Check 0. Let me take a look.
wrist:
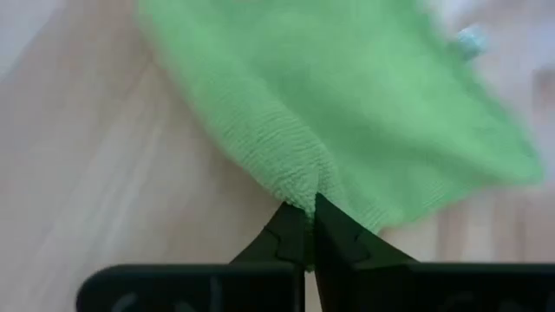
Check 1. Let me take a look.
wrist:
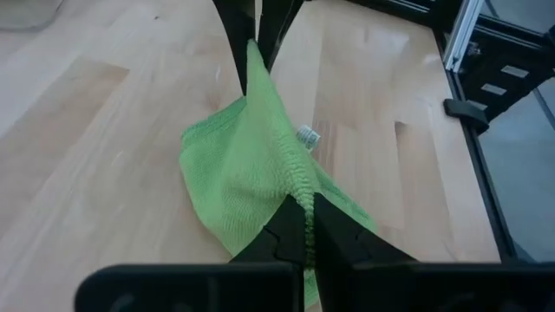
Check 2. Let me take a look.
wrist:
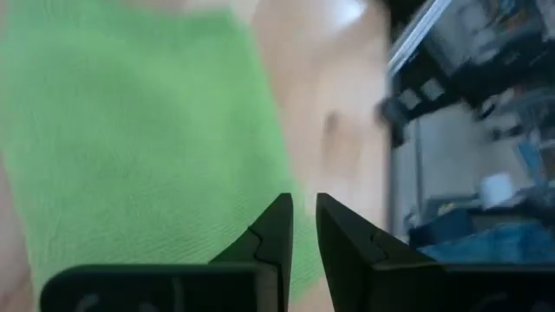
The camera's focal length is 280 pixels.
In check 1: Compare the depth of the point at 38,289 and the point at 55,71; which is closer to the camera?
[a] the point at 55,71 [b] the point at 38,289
b

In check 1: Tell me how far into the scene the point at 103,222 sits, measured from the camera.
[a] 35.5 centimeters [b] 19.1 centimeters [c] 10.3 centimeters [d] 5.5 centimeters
b

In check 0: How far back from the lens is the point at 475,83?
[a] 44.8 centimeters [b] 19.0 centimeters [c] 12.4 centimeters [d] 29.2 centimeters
b

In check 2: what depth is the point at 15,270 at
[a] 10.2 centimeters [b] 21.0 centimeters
a

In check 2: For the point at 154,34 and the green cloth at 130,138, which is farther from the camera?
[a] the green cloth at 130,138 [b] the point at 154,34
b

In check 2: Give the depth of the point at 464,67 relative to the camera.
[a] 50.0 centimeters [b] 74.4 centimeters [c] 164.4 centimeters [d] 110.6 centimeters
a

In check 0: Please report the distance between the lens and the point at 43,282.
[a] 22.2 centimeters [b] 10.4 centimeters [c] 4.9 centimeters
b

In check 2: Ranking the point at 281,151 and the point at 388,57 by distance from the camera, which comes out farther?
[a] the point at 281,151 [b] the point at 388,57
b

